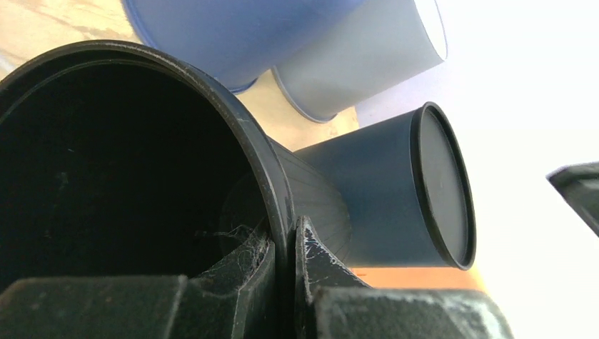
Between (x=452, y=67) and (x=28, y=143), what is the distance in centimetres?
78.7

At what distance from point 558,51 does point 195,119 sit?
74.5 centimetres

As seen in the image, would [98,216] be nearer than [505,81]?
Yes

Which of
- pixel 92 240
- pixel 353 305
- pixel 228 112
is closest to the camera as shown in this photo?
pixel 353 305

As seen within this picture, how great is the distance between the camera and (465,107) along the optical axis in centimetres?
70.5

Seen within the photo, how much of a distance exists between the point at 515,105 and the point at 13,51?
81.4 centimetres

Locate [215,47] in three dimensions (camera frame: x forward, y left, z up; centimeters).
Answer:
(38.7, 10.5, 15.3)

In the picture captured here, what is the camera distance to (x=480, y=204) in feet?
2.251

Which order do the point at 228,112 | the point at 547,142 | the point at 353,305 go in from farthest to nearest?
the point at 547,142
the point at 228,112
the point at 353,305

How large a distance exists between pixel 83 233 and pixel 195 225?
66 millimetres

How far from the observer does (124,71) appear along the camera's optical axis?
0.153 m

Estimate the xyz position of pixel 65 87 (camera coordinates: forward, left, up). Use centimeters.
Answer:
(15.3, 11.6, 4.1)

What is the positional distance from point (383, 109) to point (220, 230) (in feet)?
2.307

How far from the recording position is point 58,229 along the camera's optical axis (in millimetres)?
180

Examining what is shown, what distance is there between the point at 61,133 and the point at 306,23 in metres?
0.275

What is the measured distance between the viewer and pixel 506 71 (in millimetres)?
654

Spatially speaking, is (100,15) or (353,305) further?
(100,15)

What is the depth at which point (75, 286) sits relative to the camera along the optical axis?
33 mm

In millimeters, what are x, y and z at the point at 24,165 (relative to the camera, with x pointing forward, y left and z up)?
(164, 147, 2)

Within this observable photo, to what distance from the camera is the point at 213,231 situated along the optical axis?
0.219m

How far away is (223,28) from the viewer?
363 mm

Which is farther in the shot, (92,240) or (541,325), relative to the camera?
(541,325)

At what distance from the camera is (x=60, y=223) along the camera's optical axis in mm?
180
